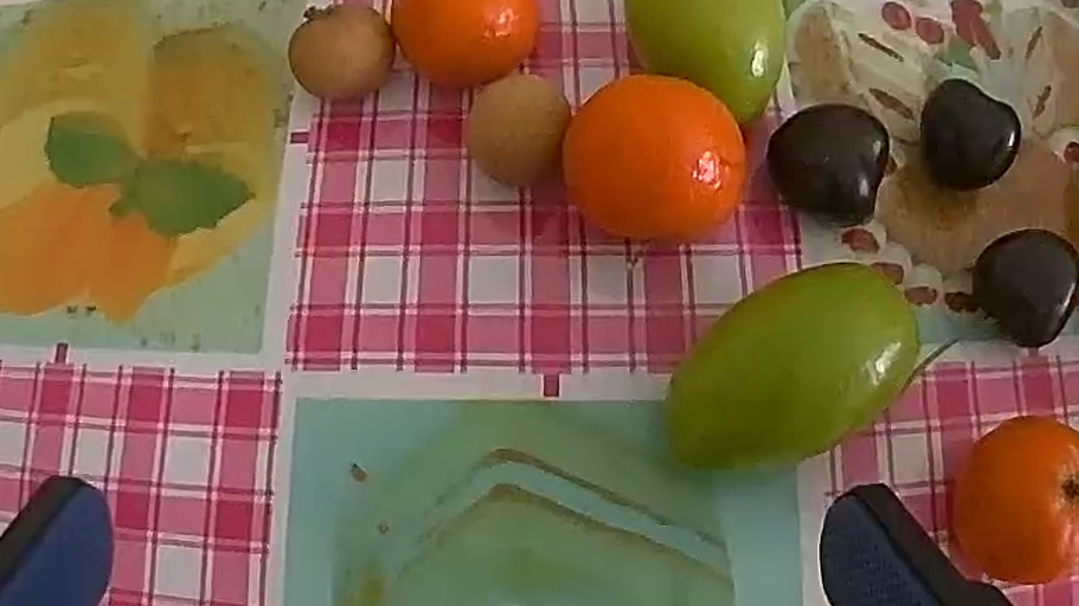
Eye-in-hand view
(1) To guard the small brown fruit near (341, 49) against a sideways collision with the green mango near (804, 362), on which side of the small brown fruit near (341, 49) should a bumper go, right or left?
(A) left
(B) right
Solution: B
(2) Once the picture is rotated 180 degrees, which would have the larger top-origin y pixel value, the small brown fruit near (341, 49) or the green mango?
(A) the small brown fruit
(B) the green mango
Solution: A
(3) To bring the green mango into the middle of the view after focusing on the small brown fruit near (341, 49), should I tell the operator to pan left or right?
(A) left
(B) right
Solution: B
